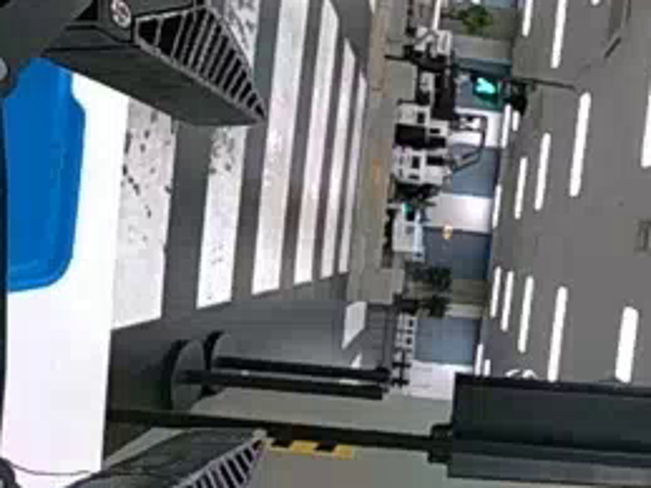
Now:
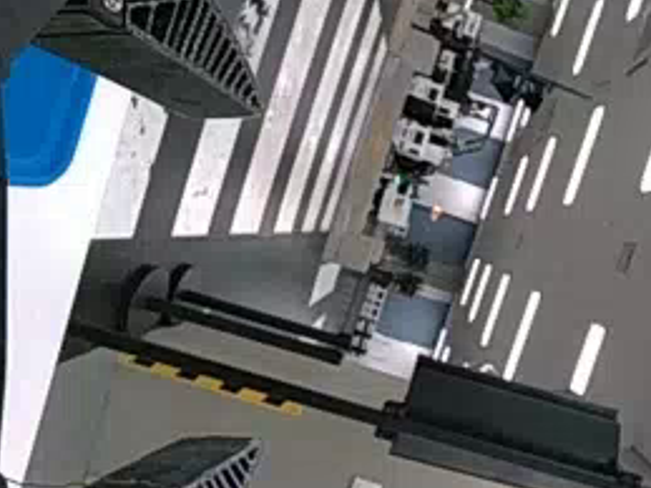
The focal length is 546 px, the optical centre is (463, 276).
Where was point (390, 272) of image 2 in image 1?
[416, 299]
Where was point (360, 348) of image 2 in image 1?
[402, 379]
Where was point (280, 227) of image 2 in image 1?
[299, 277]
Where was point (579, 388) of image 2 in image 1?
[624, 375]
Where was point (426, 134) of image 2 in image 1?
[422, 157]
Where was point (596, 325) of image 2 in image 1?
[629, 309]
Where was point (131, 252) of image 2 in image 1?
[161, 332]
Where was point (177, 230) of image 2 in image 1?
[201, 301]
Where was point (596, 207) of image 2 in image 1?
[603, 191]
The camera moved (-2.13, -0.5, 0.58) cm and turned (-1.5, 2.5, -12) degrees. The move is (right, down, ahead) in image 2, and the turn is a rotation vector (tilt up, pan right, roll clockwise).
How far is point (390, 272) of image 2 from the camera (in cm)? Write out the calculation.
In image 1: (416, 299)
Lens distortion: small
With the camera's turn undone = (416, 299) rotated by (1.5, -2.5, 12) degrees = (390, 272)
Parallax in x = 390 - 390 = 0 px, too small to triangulate
Depth ≈ 1039.3 cm
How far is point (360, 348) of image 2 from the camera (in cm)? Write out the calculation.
In image 1: (402, 379)
Lens distortion: small
With the camera's turn undone = (402, 379) rotated by (1.5, -2.5, 12) degrees = (360, 348)
Parallax in x = 360 - 360 = 0 px, too small to triangulate
Depth ≈ 1022.9 cm
